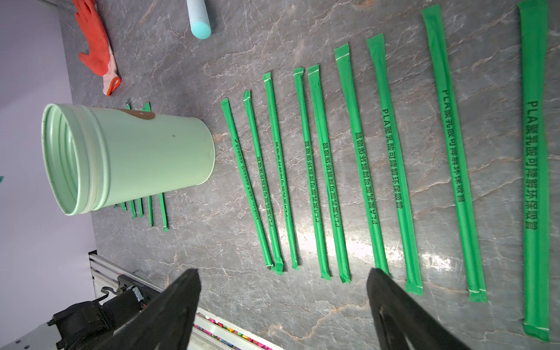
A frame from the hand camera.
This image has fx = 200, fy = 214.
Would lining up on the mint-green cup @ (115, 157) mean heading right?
No
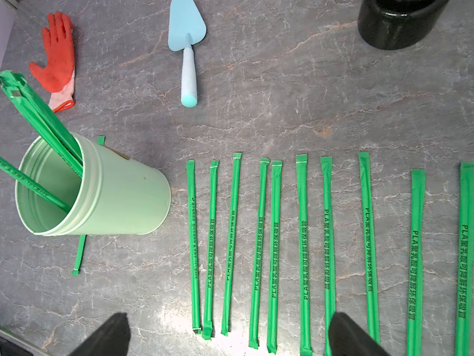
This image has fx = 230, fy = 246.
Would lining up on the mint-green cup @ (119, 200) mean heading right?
No
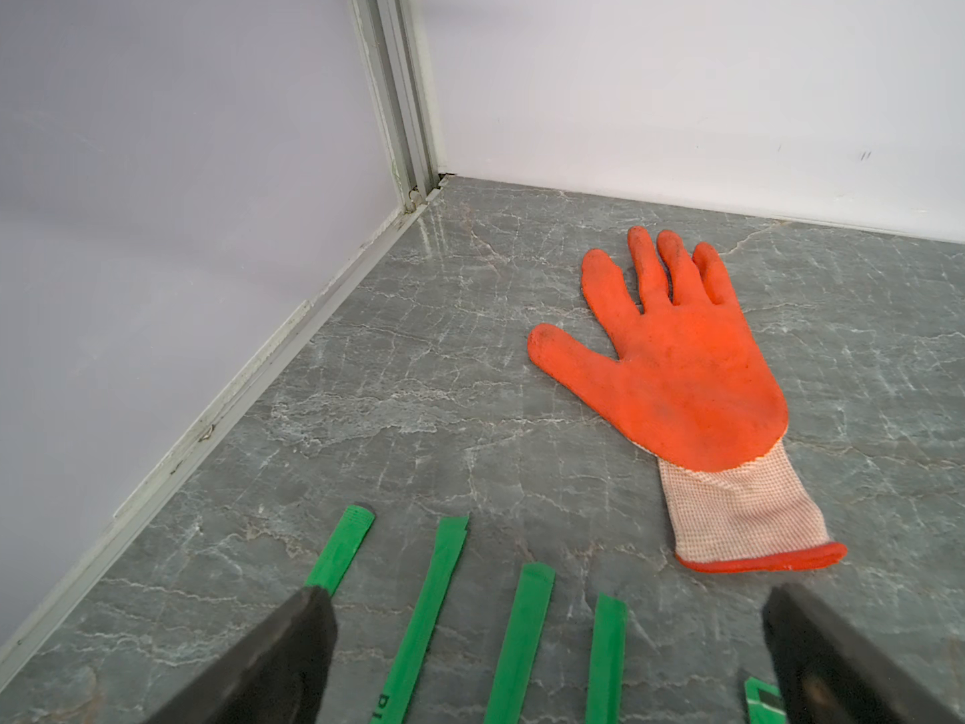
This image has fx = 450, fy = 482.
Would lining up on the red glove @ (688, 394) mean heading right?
Yes
